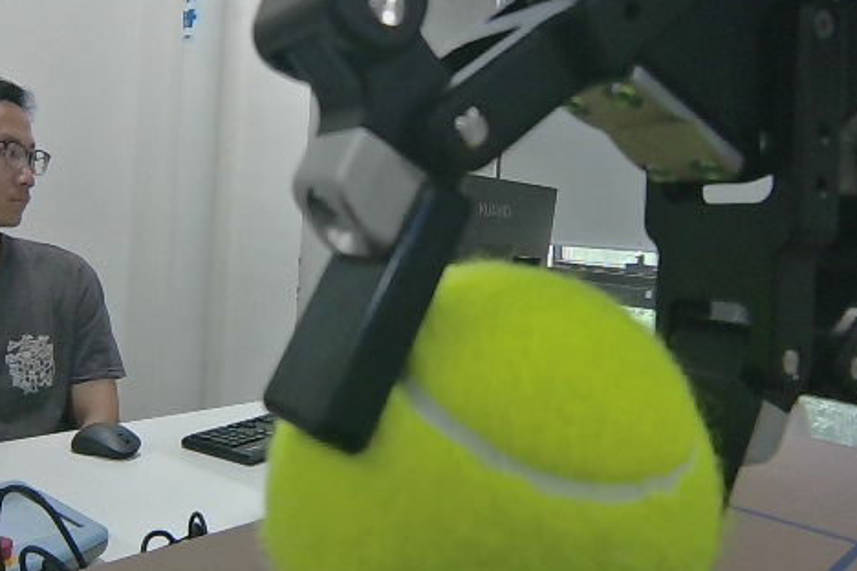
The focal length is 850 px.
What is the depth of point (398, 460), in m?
0.107
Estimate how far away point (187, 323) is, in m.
2.560
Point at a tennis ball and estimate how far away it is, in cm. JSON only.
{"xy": [524, 520], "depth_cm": 10.5}
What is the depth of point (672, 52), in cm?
13.5
